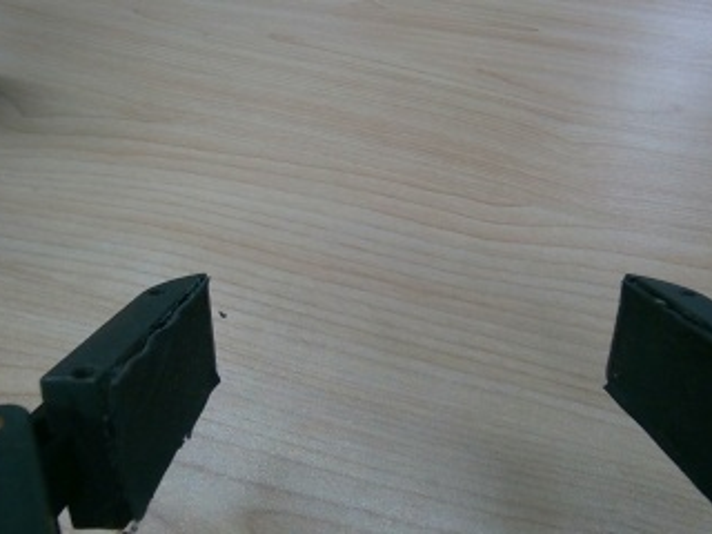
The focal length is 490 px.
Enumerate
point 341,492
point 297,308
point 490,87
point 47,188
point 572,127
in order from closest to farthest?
point 341,492 < point 297,308 < point 47,188 < point 572,127 < point 490,87

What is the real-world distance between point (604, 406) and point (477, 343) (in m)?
0.04

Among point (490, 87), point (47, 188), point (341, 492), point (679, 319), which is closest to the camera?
point (679, 319)

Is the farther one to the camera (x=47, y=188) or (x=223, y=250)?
(x=47, y=188)

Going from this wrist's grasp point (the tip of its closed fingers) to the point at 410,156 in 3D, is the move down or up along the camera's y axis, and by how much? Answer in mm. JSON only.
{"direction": "up", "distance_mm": 52}

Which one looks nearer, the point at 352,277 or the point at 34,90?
the point at 352,277

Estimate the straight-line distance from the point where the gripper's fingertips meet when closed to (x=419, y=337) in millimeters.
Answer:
36

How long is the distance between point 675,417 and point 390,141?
0.511 ft

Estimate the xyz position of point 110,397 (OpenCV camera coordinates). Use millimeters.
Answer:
(-32, 17, 63)

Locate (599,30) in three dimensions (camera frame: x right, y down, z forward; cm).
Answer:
(14.0, -13.6, 27.2)

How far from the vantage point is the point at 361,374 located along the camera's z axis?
5.36 inches

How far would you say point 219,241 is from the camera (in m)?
0.17

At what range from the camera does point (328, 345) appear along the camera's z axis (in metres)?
0.14

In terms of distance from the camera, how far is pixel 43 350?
0.467 feet

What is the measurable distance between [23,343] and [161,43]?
18.7 cm

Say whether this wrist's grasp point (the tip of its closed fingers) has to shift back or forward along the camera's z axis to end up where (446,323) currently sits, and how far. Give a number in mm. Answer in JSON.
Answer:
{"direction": "forward", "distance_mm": 35}

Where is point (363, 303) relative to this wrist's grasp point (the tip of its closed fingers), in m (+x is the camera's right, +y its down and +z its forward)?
(-0.009, 0.005, 0.040)

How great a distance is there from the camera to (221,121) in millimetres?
215

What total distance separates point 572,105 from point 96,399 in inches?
9.01

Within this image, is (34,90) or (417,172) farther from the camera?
(34,90)

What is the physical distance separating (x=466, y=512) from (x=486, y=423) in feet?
0.08

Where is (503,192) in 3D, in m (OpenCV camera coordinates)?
(0.057, -0.029, 0.184)

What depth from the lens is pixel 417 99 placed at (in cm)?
22.7

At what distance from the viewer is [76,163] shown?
0.20 meters

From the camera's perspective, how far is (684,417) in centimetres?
7.3

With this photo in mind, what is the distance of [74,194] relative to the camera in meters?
0.18

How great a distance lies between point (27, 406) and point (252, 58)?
192mm
